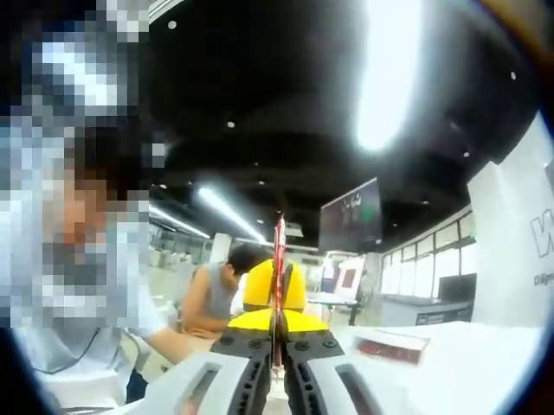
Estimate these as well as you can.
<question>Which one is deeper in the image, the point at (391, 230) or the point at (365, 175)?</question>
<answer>The point at (391, 230) sits farther back.</answer>
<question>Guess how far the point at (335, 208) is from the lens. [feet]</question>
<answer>About 3.9 feet from the camera.</answer>
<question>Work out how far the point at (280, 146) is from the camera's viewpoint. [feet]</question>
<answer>7.7 feet or so.</answer>
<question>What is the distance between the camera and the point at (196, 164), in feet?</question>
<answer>I'd say 9.7 feet.</answer>
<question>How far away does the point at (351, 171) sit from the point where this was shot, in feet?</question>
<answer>Estimated at 8.3 feet.</answer>
